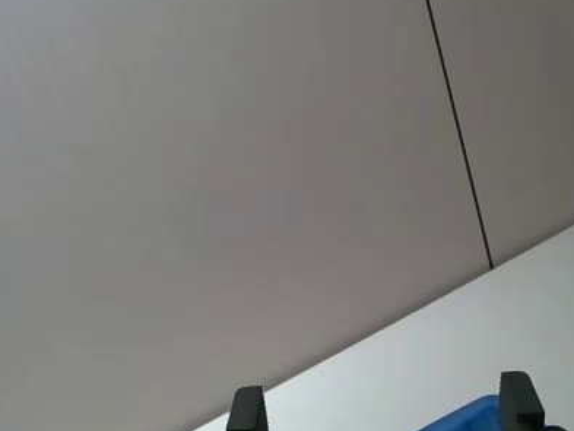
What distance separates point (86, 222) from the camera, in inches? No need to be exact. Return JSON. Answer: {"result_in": 18}
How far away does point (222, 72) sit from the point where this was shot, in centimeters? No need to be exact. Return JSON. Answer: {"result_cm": 49}
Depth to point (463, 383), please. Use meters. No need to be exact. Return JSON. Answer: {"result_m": 0.46}
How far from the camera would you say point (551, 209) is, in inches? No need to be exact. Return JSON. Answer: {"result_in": 25}
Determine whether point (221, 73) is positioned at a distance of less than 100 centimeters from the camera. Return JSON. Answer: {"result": true}
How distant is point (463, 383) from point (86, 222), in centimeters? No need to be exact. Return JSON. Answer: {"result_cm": 33}
